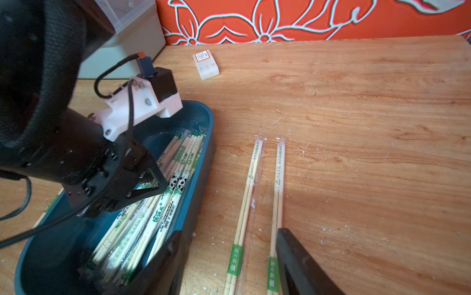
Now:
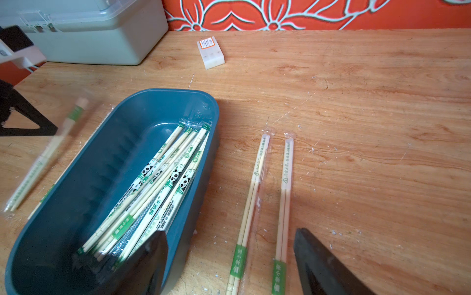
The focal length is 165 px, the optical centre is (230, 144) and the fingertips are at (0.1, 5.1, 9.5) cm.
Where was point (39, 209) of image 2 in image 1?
[45, 218]
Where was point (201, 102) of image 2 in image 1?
[197, 111]
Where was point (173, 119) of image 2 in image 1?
[170, 129]
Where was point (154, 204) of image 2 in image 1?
[156, 211]
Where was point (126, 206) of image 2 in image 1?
[130, 214]
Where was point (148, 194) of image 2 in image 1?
[150, 201]
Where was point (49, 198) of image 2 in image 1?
[54, 207]
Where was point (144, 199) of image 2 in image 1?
[147, 206]
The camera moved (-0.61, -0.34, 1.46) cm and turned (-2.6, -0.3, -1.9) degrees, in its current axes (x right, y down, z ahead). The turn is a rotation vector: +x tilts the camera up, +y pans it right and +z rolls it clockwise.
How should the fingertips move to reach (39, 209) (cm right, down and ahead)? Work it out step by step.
Same point in image 1: (45, 218)
Lens distortion: small
Without the rotation = (45, 218) rotated by (2.6, 0.3, 1.9) degrees = (48, 203)
Parallax in x = 48 − 39 = 9 px, too small to triangulate
Depth by eye ≈ 17.6 cm
Right of the camera ≈ -20.4 cm
Down from the camera ≈ 6.5 cm
Offset = (right, down, depth) − fingertips = (-20.4, 6.5, 17.6) − (0.1, 5.1, 9.5) = (-20.5, 1.4, 8.1) cm
Is that point where the fingertips would close? no
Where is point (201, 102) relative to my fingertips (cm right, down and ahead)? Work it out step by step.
Same point in image 1: (197, 111)
Lens distortion: small
Without the rotation = (197, 111) rotated by (2.6, 0.3, 1.9) degrees = (199, 102)
Parallax in x = 199 − 201 = -2 px, too small to triangulate
Depth by eye ≈ 24.9 cm
Right of the camera ≈ -4.4 cm
Down from the camera ≈ -5.8 cm
Offset = (right, down, depth) − fingertips = (-4.4, -5.8, 24.9) − (0.1, 5.1, 9.5) = (-4.5, -10.9, 15.4) cm
Is that point where the fingertips would close? no
